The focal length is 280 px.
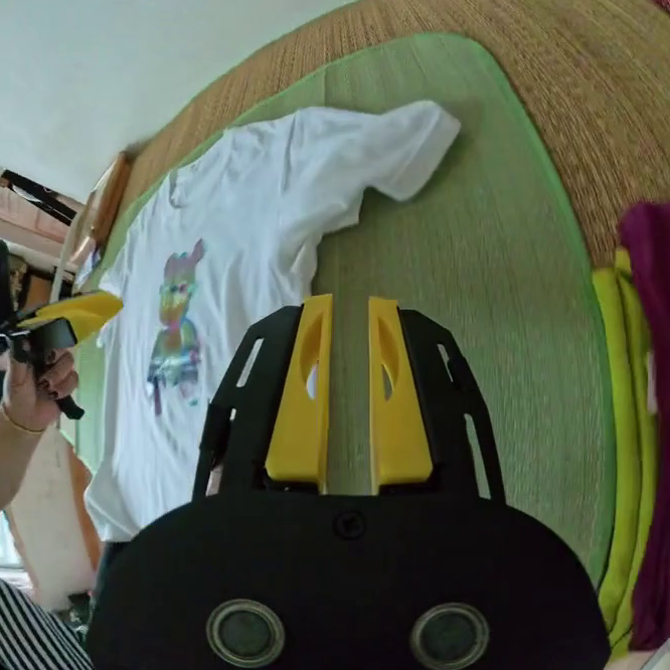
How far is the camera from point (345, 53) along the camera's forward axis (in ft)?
1.206

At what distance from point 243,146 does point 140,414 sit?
57.6cm

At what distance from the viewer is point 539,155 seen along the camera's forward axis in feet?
0.664

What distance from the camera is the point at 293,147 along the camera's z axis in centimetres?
37.9

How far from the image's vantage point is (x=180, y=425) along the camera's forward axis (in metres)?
0.418

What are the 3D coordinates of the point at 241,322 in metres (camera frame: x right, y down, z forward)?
(-0.127, -0.016, 0.374)

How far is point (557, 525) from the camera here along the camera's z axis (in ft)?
0.534

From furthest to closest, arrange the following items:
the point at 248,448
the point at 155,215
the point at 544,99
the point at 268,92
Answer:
the point at 155,215 → the point at 268,92 → the point at 544,99 → the point at 248,448

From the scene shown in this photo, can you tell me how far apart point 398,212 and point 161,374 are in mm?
481

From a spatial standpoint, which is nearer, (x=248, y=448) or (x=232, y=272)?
(x=248, y=448)

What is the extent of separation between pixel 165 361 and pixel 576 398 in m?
0.584

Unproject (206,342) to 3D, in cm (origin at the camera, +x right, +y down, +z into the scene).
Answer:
(-19.6, 1.4, 41.0)

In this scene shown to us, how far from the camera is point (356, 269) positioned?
29.6 centimetres

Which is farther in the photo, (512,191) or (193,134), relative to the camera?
(193,134)

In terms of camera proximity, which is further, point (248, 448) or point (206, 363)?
point (206, 363)

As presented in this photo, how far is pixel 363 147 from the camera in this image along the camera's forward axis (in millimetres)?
287

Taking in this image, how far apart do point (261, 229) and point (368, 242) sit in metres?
0.182

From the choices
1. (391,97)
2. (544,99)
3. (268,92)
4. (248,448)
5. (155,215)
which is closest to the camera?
(248,448)

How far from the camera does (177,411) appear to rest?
16.81 inches

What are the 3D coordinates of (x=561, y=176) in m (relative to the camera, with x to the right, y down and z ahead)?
(0.221, -0.150, 0.192)

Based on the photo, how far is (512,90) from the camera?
21.6 centimetres

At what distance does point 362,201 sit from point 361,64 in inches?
11.95

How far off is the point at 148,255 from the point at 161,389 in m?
0.348
